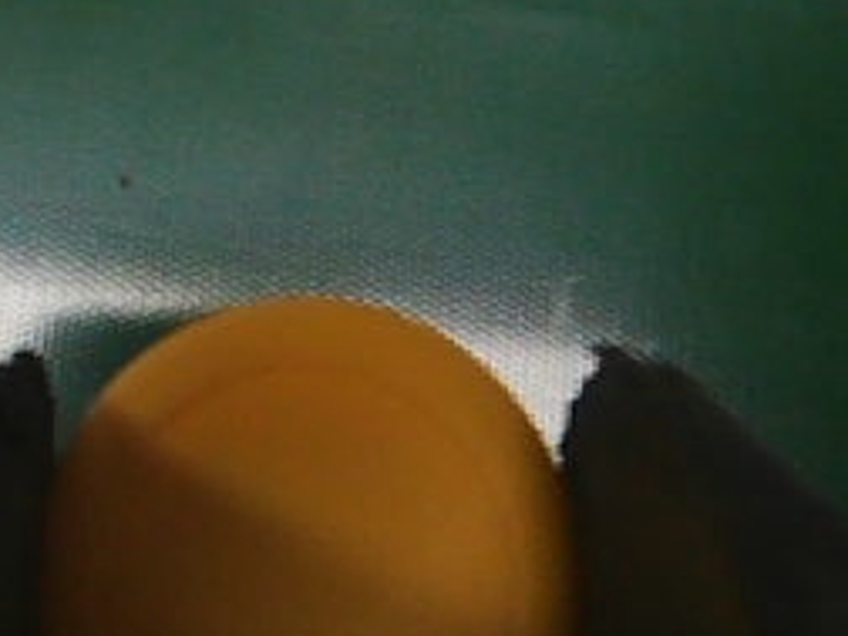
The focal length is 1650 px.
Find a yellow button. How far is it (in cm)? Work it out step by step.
Pixel: (304, 600)
Edges: (45, 588), (570, 588)
Span in pixels = 570 - 45 = 525 px
True span ≈ 3.9 cm
Depth = focal length · true span / span in pixels = 1650 · 3.9 / 525 = 12.3 cm
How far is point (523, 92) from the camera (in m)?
0.201
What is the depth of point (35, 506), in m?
0.122
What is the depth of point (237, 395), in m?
0.126
